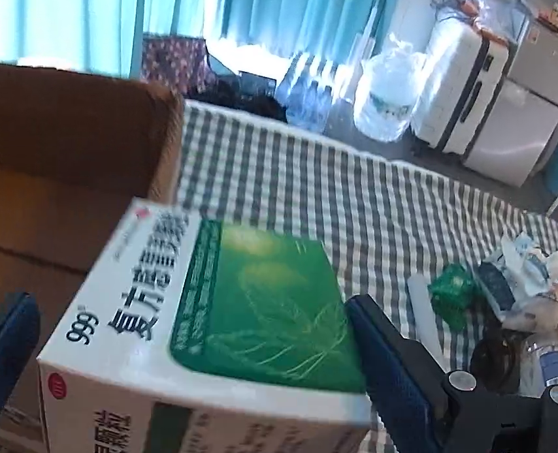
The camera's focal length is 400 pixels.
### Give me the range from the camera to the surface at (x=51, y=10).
0.723 m

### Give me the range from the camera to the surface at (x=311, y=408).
0.082 m

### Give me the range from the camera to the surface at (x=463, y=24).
1.382 m

